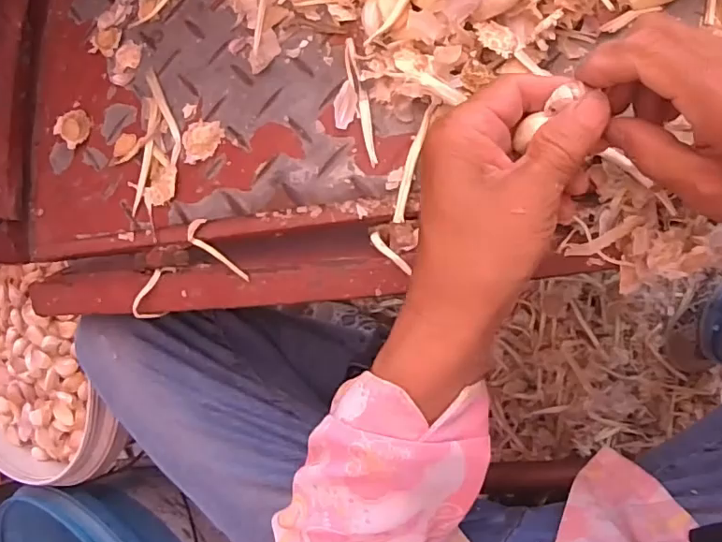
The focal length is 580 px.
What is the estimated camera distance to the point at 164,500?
596 millimetres

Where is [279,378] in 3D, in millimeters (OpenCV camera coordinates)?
(-67, 87, 456)

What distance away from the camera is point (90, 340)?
0.401 metres

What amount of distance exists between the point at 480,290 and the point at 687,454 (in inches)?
9.89

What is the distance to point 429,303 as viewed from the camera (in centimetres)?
22.4

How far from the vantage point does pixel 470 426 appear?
9.77 inches

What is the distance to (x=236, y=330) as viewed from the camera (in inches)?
18.18

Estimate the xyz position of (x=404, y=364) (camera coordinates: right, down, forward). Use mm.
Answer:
(17, 38, 230)

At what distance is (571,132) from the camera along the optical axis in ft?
0.695

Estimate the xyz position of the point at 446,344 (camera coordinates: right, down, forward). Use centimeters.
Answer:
(3.3, 2.9, 22.2)

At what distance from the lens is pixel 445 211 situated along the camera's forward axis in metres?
0.217

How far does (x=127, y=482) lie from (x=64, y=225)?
35.2 cm

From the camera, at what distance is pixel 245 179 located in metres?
0.338

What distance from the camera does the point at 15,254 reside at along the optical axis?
14.75 inches

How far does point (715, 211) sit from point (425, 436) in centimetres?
15.0
